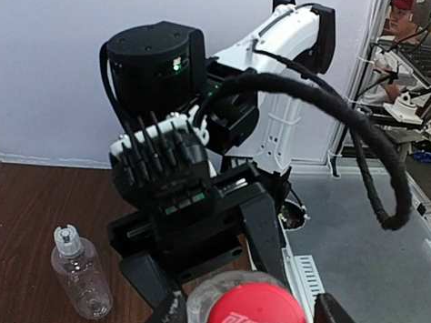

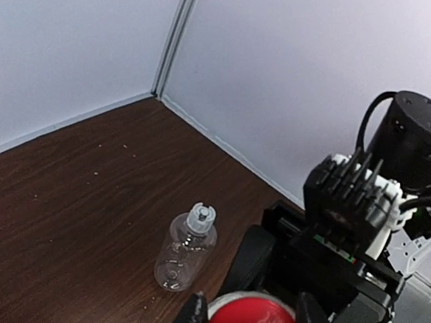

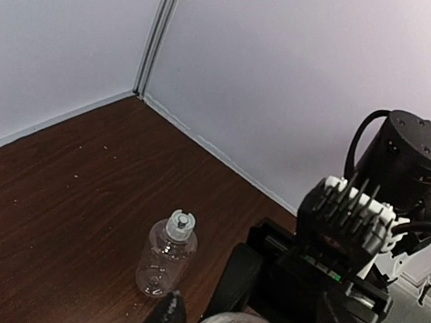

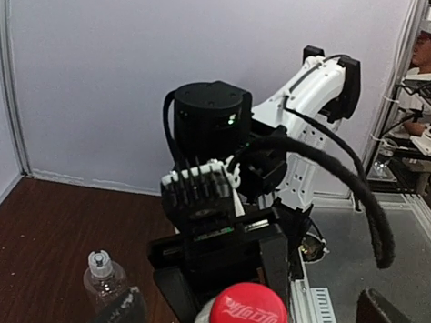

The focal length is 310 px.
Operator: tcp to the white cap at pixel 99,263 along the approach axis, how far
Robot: Measured along the approach axis, the fingertips are short of the white cap at pixel 99,263 by 20.6 centimeters.
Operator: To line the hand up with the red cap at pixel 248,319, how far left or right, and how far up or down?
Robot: For a straight-on approach to the red cap at pixel 248,319, shift the end effector 0.1 centimeters left and 1.2 centimeters down.
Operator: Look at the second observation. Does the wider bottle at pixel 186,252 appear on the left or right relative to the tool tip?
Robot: To bring the tool in line with the wider bottle at pixel 186,252, nudge it left.
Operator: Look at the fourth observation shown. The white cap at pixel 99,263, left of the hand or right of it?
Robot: The white cap at pixel 99,263 lies to the gripper's left.
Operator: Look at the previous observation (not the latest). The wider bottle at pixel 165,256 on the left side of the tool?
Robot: yes
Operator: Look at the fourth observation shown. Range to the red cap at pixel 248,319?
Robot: The camera sees the red cap at pixel 248,319 at a depth of 10.2 centimeters.
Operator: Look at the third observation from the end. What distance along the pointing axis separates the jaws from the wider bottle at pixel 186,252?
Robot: Counting only the direction the gripper points, the wider bottle at pixel 186,252 is ahead of the jaw tips by 23.5 centimeters.
